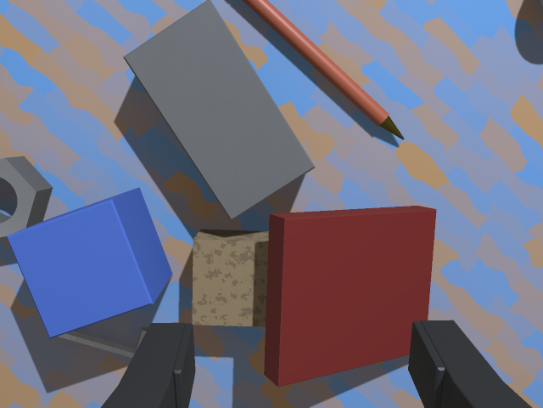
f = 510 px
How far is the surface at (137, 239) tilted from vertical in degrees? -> 0
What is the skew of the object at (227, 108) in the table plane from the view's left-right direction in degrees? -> 57
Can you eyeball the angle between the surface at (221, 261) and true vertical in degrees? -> 90
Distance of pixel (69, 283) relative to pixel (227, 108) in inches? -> 4.2
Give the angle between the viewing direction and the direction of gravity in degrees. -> 8
